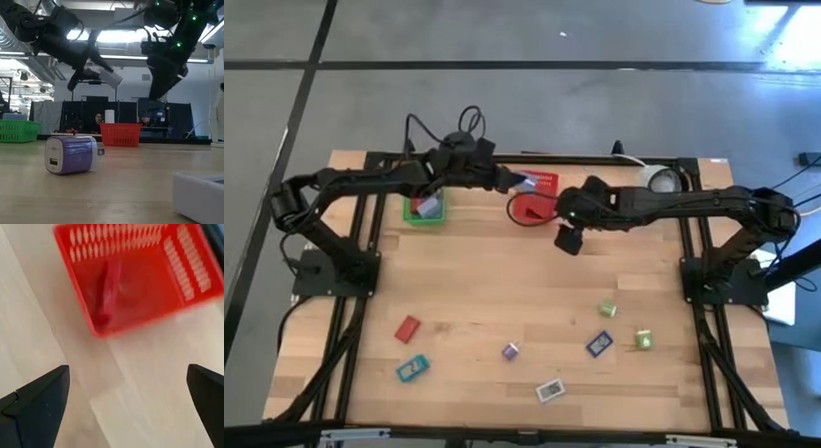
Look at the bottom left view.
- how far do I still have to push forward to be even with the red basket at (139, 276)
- 172 mm or so.
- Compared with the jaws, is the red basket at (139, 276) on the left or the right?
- I'm going with right.
